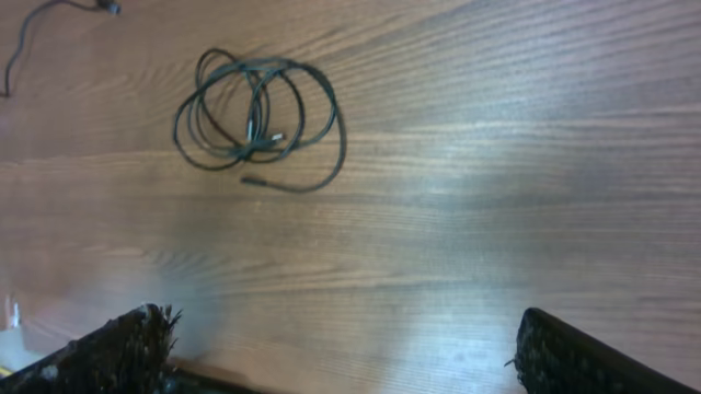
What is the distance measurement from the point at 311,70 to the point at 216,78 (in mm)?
148

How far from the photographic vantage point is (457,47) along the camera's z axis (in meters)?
0.355

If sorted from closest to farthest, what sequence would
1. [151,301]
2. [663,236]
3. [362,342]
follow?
[663,236] < [362,342] < [151,301]

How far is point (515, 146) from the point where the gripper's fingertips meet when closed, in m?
0.311

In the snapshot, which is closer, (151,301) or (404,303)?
(404,303)

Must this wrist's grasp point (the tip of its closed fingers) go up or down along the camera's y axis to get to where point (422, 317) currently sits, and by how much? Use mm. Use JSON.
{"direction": "down", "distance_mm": 107}

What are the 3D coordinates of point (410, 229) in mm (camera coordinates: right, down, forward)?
(70, 38, 400)

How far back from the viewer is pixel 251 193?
19.06 inches

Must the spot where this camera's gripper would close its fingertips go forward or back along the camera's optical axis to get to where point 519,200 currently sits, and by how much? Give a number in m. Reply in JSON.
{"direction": "forward", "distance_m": 0.256}

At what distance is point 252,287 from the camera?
50.6 centimetres

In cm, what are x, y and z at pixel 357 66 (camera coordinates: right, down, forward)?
(1.1, -14.5, 39.9)

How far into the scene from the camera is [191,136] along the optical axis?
1.691ft

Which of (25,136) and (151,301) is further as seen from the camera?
(25,136)

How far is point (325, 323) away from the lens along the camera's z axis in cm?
46.3

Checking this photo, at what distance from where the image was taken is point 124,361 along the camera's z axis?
0.074 m

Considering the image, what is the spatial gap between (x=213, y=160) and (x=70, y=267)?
0.441 m

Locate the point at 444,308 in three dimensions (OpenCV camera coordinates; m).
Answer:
(0.108, 0.126, 0.396)

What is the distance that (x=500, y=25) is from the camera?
337mm

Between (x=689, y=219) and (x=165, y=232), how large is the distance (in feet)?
2.094

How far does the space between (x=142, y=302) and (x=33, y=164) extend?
0.373 m

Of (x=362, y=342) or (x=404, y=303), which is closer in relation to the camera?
(x=404, y=303)

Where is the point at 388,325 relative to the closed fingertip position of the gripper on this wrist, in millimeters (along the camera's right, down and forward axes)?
(49, 122, 332)

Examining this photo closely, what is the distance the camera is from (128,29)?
0.540m

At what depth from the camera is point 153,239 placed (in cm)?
57.7

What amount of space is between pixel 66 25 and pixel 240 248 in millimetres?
499

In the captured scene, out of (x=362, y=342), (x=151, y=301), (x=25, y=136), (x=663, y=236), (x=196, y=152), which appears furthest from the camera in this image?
(x=25, y=136)

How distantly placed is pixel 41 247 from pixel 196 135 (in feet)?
1.660
